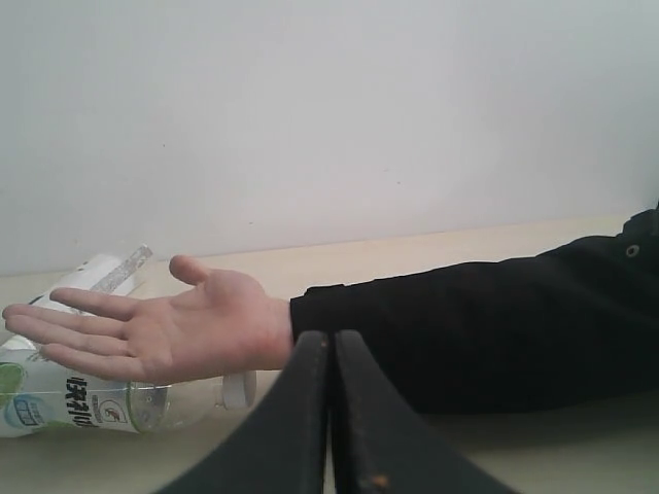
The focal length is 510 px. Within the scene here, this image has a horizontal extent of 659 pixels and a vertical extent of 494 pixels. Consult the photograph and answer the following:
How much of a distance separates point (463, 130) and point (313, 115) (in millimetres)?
190

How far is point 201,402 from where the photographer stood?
392mm

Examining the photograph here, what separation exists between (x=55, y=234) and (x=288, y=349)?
527 mm

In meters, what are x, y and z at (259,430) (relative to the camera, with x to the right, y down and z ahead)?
(-0.010, 0.030, 0.076)

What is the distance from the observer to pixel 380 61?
1.985ft

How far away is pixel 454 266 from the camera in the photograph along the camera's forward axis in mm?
350

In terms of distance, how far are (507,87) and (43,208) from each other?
2.029ft

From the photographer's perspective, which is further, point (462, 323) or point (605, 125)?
point (605, 125)

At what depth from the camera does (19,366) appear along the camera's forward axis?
1.308 ft

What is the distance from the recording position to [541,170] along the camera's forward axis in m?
0.665

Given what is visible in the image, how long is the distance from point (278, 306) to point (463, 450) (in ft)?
0.562

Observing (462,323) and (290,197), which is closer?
(462,323)

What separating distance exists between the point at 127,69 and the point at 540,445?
22.58 inches

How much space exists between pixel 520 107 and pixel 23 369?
58.6cm

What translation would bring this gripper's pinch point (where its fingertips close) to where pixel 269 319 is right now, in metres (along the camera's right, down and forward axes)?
(-0.037, 0.028, 0.202)

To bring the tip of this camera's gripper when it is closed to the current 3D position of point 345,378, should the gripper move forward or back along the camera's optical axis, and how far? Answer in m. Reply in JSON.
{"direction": "back", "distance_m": 0.027}

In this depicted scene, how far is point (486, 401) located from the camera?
32.3 cm

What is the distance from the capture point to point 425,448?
0.072m

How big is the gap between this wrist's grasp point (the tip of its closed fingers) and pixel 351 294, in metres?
0.212

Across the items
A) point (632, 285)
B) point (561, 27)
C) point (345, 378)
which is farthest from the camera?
point (561, 27)

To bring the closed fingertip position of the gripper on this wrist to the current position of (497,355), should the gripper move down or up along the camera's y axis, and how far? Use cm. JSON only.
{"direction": "down", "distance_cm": 4.7}

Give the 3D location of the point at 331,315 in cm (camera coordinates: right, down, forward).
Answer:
(0.2, 5.7, 32.1)

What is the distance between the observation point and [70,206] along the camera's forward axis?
685mm

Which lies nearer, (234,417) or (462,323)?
(462,323)

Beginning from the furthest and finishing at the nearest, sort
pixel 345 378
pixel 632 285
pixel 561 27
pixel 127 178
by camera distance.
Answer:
pixel 127 178 > pixel 561 27 > pixel 632 285 > pixel 345 378

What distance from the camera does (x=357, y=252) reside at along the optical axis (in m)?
0.679

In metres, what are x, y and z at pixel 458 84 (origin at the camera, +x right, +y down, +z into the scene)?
(0.158, -0.171, 0.617)
